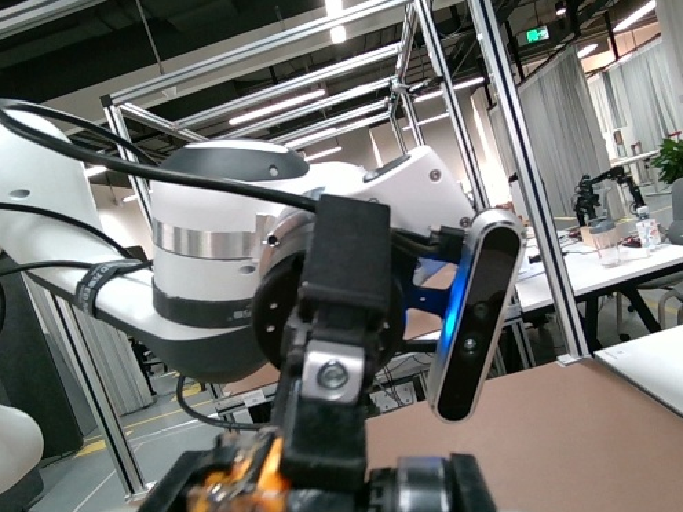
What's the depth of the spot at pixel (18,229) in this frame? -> About 15 in.
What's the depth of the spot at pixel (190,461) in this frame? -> About 6 in.
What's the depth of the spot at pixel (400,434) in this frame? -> About 46 in.
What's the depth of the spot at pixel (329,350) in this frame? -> About 6 in.
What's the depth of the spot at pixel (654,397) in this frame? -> About 38 in.
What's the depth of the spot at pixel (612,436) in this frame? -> About 35 in.
